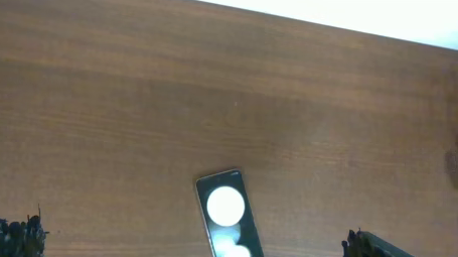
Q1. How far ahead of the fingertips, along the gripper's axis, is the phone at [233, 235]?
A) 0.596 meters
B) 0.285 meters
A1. B

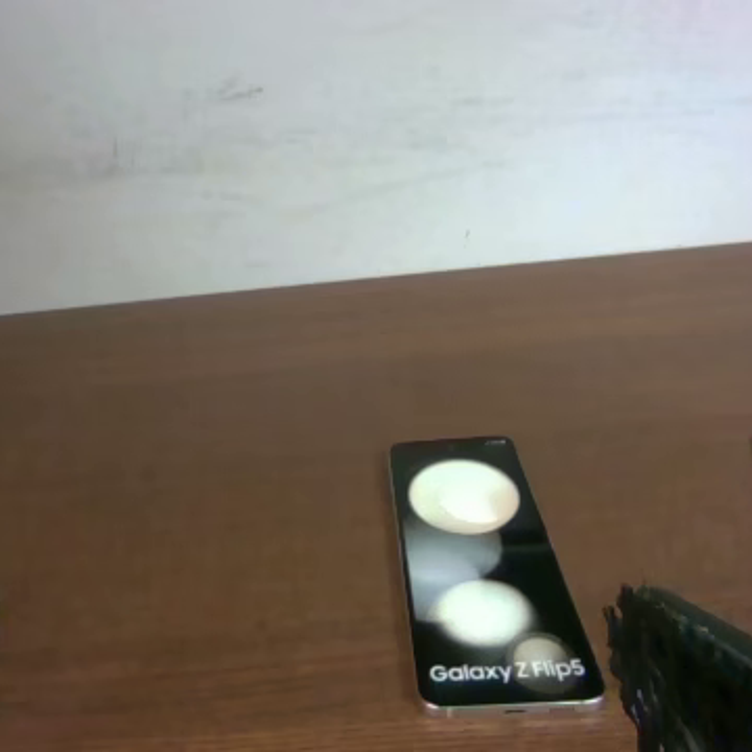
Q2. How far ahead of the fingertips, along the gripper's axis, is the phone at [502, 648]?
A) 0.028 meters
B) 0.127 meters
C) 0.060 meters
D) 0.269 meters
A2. B

